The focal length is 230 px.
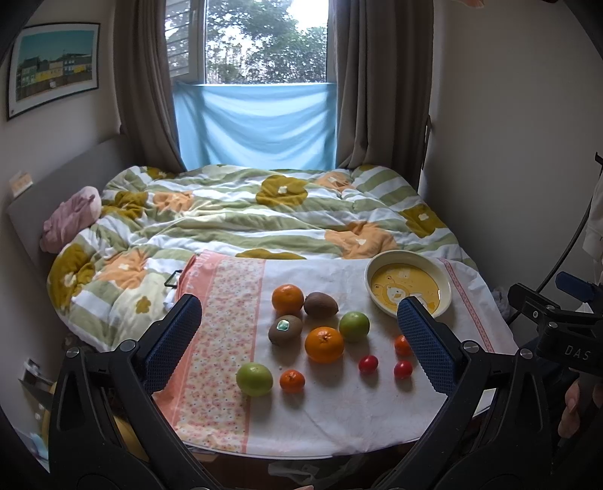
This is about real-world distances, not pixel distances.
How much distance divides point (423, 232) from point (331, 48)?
126.4cm

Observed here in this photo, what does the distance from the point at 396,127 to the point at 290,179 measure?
787mm

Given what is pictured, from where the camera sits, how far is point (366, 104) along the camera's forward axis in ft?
3.71

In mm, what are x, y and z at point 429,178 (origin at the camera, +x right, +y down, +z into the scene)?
(848, -344, 1334)

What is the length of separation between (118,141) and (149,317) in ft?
4.24

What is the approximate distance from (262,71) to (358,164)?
2.944ft

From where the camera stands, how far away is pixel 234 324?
37.9cm

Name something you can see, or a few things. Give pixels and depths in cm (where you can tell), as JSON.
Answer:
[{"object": "striped flower quilt", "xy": [264, 215], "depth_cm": 97.6}, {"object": "cloth-covered table", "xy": [339, 422], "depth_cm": 23.8}, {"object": "window", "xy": [264, 42]}]

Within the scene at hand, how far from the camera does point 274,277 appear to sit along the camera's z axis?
47.9cm

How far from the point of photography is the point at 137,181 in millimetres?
1088

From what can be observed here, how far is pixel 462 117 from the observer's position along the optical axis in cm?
91.6

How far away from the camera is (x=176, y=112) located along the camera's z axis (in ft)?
4.33

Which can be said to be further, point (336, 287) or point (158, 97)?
point (158, 97)

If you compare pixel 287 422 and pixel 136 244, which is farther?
pixel 136 244

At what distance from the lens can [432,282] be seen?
44.7cm

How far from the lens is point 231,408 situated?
0.25 meters

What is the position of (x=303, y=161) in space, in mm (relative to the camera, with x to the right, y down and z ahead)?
(25, -491, 1588)

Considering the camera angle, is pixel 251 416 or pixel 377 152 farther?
pixel 377 152
